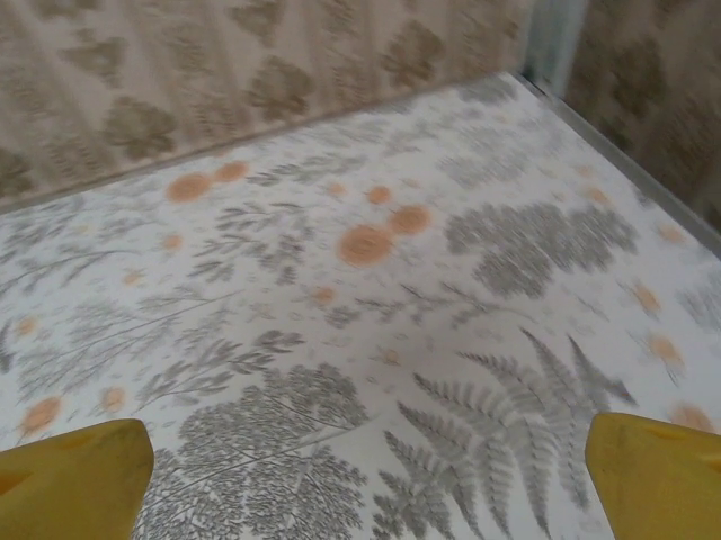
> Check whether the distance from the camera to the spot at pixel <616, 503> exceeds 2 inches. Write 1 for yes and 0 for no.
1
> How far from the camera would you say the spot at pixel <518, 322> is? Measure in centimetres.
~27 centimetres
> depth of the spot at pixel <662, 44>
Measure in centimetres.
~35 centimetres
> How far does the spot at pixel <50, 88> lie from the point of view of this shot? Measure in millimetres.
~376 millimetres
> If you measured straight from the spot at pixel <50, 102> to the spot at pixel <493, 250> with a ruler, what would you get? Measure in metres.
~0.40 metres
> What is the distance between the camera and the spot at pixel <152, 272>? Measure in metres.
~0.34 metres
